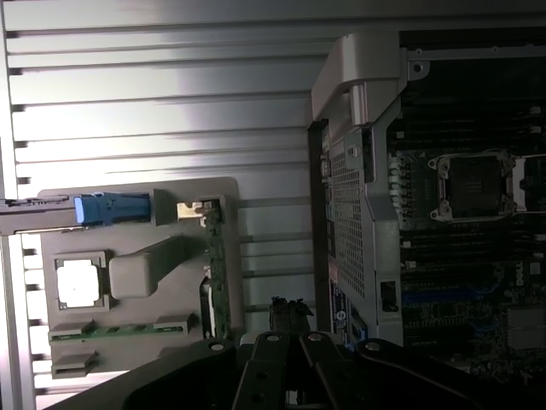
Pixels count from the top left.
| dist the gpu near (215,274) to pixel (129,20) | 0.295 meters |
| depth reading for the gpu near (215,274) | 0.305 meters |
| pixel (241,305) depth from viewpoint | 0.376 meters |
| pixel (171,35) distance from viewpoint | 0.370 meters |
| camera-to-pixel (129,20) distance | 0.369 meters |
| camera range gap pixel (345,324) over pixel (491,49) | 0.155 meters |
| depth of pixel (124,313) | 0.370 meters |
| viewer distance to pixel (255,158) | 0.376 meters |
